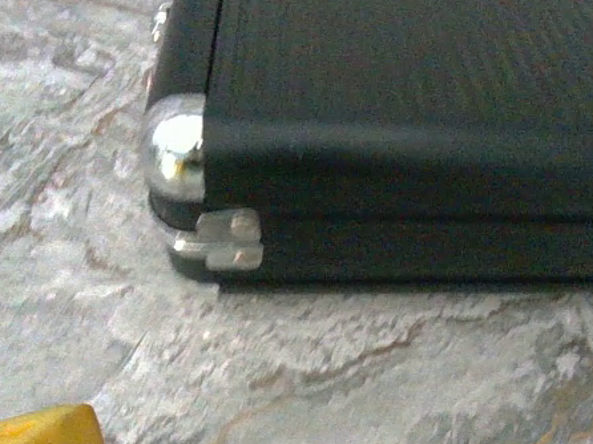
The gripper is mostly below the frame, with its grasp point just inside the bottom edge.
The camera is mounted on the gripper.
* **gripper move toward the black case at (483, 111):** right by 1.2 in, up by 1.8 in and forward by 2.1 in
